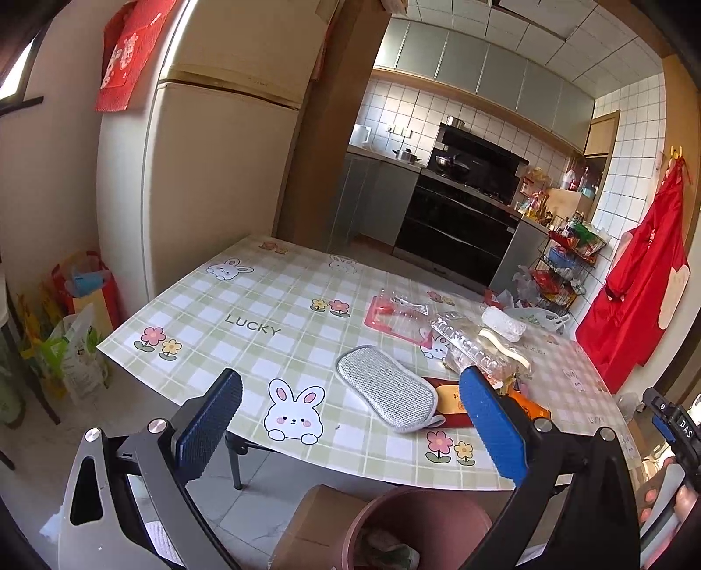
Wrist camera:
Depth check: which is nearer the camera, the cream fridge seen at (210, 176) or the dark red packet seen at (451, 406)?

dark red packet

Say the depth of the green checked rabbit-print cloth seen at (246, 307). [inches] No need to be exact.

18

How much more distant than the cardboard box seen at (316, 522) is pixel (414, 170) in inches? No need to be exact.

61

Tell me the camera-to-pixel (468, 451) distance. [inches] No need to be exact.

12

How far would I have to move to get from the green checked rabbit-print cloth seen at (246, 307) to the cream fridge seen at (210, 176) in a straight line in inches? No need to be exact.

13

